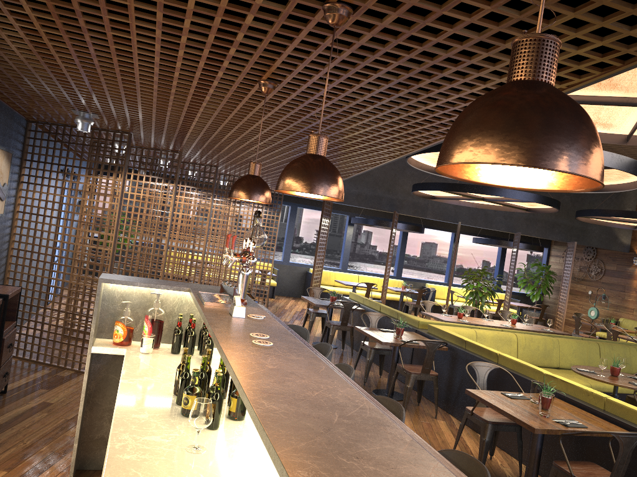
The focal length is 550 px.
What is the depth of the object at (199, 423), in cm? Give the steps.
Endpoints: (205, 397), (192, 453)
True size ≈ 23.9 cm
Size in the image = √((205 − 192)² + (453 − 397)²) = 57 px
Distance = focal length × true size / size in the image = 550 × 23.9 / 57 = 230.6 cm
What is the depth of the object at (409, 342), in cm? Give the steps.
Endpoints: (401, 343), (419, 341)
True size ≈ 21.8 cm
Size in the image = √((419 − 401)² + (343 − 341)²) = 18 px
Distance = focal length × true size / size in the image = 550 × 21.8 / 18 = 666.1 cm
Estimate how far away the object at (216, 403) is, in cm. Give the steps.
Endpoints: (216, 369), (217, 429)
True size ≈ 27.6 cm
Size in the image = √((217 − 216)² + (429 − 369)²) = 60 px
Distance = focal length × true size / size in the image = 550 × 27.6 / 60 = 253.0 cm
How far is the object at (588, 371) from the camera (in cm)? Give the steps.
Endpoints: (576, 369), (597, 373)
True size ≈ 26.2 cm
Size in the image = √((597 − 576)² + (373 − 369)²) = 21 px
Distance = focal length × true size / size in the image = 550 × 26.2 / 21 = 686.2 cm
